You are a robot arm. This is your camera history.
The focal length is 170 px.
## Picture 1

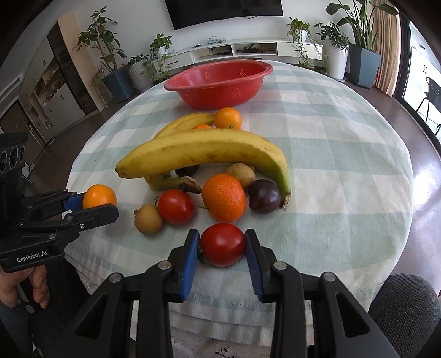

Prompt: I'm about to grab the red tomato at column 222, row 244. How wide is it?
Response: ~3.1 centimeters

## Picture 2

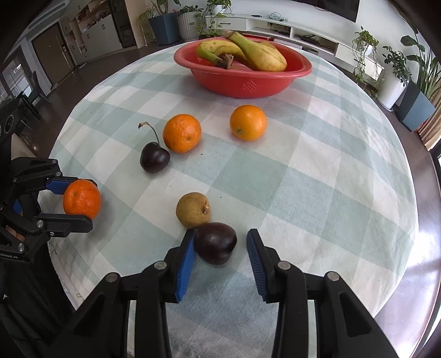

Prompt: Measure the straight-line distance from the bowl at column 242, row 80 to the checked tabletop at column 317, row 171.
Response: ~12.4 centimeters

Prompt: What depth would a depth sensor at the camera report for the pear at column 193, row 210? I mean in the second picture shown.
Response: ~11.9 centimeters

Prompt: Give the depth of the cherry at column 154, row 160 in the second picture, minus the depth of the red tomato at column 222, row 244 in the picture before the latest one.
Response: 3.4 centimeters

